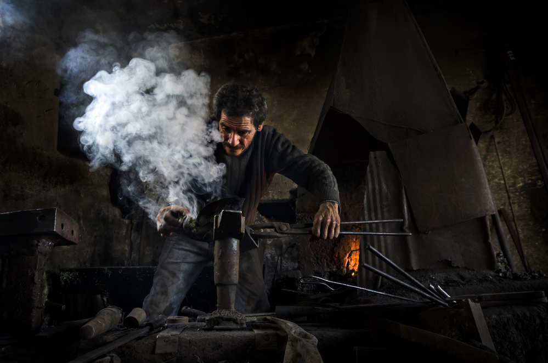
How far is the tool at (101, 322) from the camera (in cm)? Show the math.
Edges: (79, 332), (122, 312)
Physical size across the view ≈ 13.2 cm
Apparent size = √((122 − 79)² + (332 − 312)²) = 47 px
Focal length ≈ 380 px
Distance from the camera = focal length × physical size ÷ apparent size = 380 × 13.2 ÷ 47 = 106.7 cm
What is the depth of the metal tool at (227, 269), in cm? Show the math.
Edges: (225, 210), (224, 329)
Physical size across the view ≈ 36.8 cm
Apparent size = √((225 − 224)² + (329 − 210)²) = 119 px
Distance from the camera = focal length × physical size ÷ apparent size = 380 × 36.8 ÷ 119 = 117.5 cm
